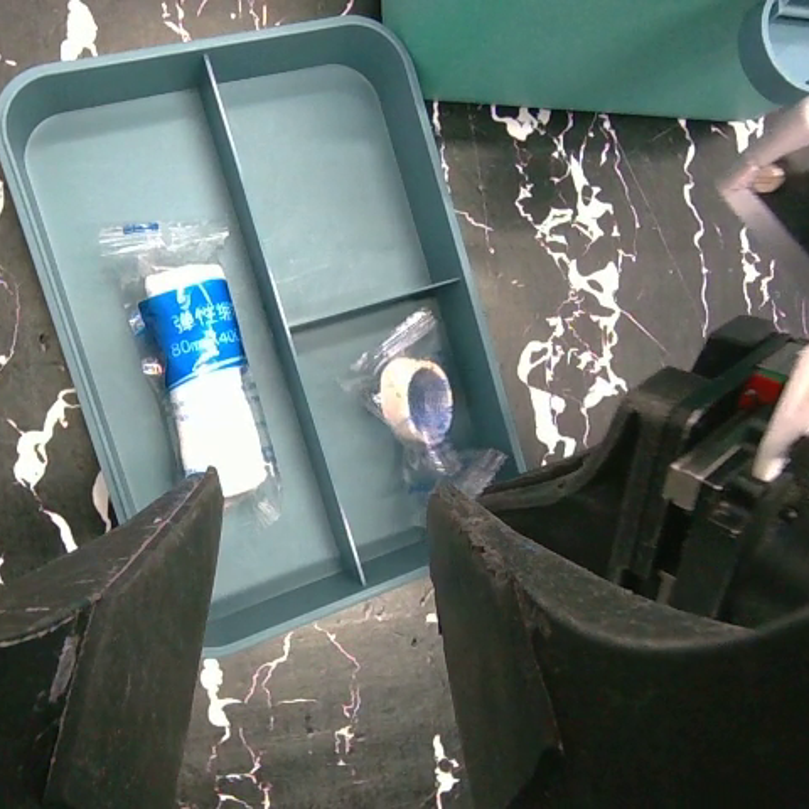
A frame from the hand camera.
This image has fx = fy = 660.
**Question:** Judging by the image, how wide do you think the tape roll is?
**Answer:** ~2.9 centimeters.

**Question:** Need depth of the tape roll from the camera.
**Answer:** ~25.1 centimeters.

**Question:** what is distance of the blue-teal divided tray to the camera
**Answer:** ~26.9 centimeters.

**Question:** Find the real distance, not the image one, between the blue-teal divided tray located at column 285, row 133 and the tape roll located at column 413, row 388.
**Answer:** ~11.7 centimeters.

